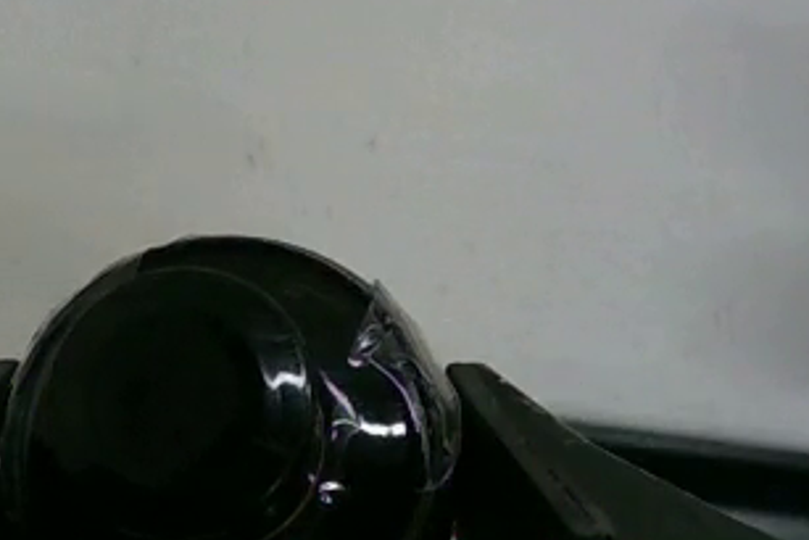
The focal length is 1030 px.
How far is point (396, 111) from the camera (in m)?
0.382
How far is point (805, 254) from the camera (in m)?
0.371
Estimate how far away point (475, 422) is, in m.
0.126
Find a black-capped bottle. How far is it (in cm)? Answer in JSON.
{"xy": [227, 496], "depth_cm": 11.1}
